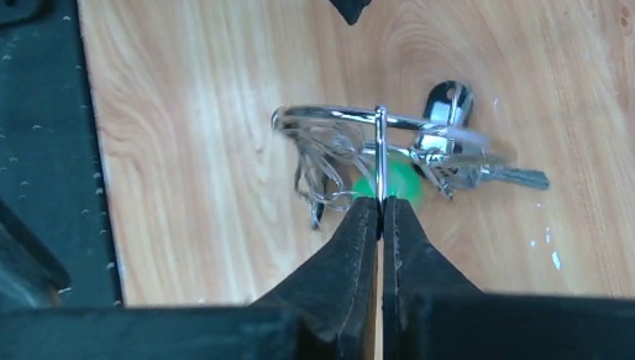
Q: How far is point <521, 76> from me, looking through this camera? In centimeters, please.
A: 24.5 centimeters
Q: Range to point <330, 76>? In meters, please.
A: 0.262 meters
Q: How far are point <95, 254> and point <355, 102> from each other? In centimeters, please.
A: 15.0 centimeters
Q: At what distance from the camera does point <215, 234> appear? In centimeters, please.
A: 27.2 centimeters
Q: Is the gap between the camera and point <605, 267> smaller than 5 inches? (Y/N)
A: N
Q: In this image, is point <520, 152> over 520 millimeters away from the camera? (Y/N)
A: N
